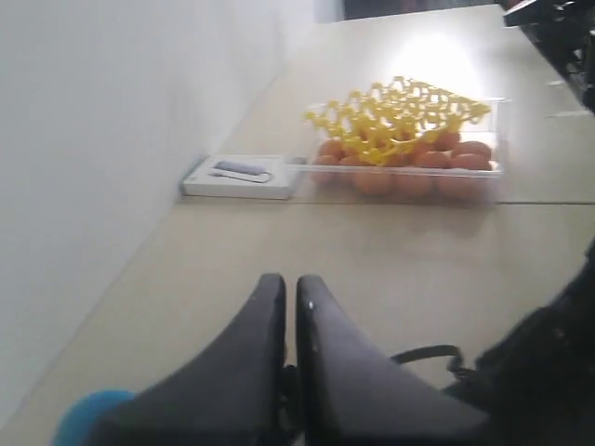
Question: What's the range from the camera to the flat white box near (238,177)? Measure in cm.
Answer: The depth is 71 centimetres.

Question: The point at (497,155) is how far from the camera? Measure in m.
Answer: The camera is 0.69 metres from the point at (497,155).

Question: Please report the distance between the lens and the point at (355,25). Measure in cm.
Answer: It's about 152 centimetres away.

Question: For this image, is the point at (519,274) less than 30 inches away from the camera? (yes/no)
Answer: yes

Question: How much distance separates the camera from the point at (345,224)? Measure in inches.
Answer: Approximately 24 inches.

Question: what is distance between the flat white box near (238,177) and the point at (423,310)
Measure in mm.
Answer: The distance is about 360 millimetres.

